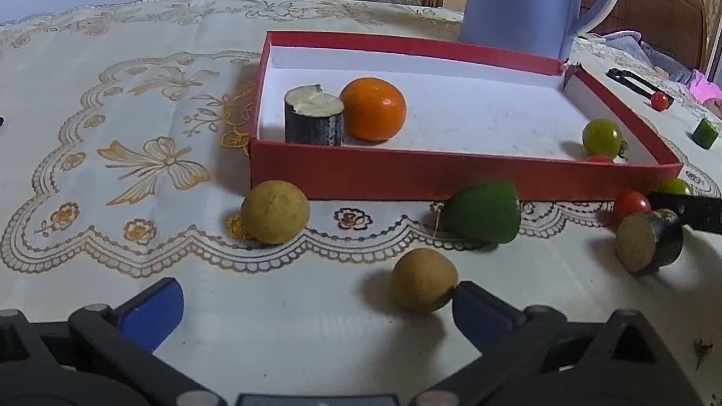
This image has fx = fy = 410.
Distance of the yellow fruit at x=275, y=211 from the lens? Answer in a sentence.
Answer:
Seen from the camera, the yellow fruit at x=275, y=211 lies at a depth of 6.7 in.
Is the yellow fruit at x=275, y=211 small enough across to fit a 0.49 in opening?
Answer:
No
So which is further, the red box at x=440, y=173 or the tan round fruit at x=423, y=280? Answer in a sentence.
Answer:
For the red box at x=440, y=173 versus the tan round fruit at x=423, y=280, the deeper object is the red box.
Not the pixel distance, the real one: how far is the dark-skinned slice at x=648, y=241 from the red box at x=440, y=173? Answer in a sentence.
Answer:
The estimated distance from the red box at x=440, y=173 to the dark-skinned slice at x=648, y=241 is 4.9 in.
